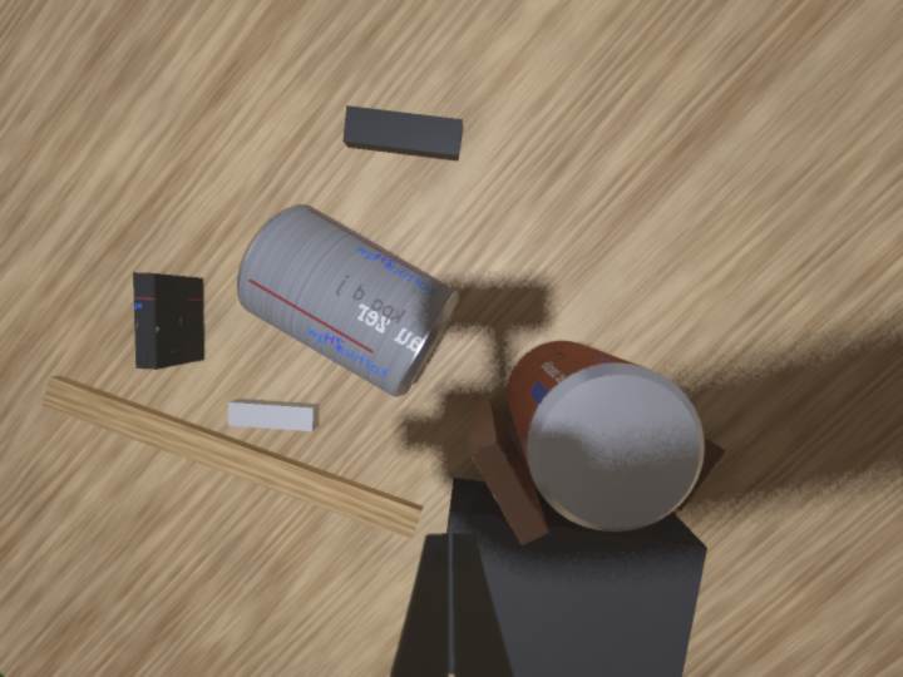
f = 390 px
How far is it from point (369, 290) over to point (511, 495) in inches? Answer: About 5.0 inches.
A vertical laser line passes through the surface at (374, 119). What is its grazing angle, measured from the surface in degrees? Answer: About 90°.
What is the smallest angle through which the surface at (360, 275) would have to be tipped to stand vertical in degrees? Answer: About 59°.
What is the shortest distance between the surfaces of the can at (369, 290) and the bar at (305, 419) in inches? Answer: About 2.0 inches.
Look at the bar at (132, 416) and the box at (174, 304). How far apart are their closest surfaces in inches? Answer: About 1.8 inches.
